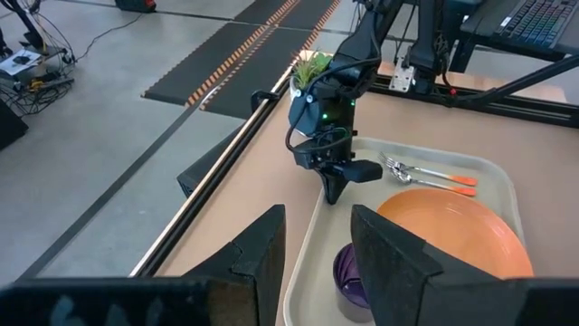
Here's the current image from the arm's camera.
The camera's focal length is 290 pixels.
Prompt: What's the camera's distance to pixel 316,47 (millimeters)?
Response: 2946 millimeters

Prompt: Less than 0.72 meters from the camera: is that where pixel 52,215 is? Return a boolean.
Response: False

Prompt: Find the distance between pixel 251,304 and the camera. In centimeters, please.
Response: 5.5 centimeters

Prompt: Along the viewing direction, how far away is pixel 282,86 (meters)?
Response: 0.901 meters

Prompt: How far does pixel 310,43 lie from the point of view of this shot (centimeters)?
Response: 301.4 centimeters

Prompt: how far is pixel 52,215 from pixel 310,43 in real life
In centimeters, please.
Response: 260.0 centimeters

